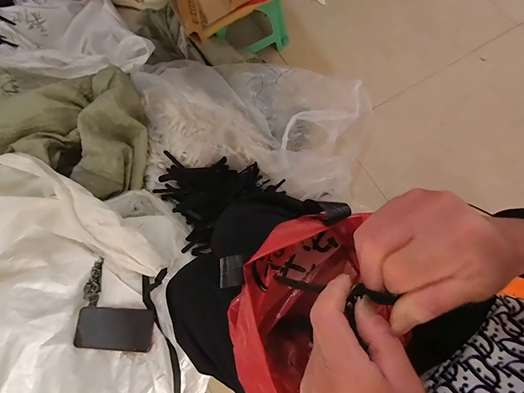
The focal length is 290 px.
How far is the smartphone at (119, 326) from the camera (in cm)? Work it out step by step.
Edge pixels: (76, 327), (152, 332)
Physical span across the view ≈ 15.5 cm
Apparent span = √((152 − 76)² + (332 − 327)²) = 76 px
Depth = focal length × physical span ÷ apparent span = 290 × 15.5 ÷ 76 = 59.1 cm
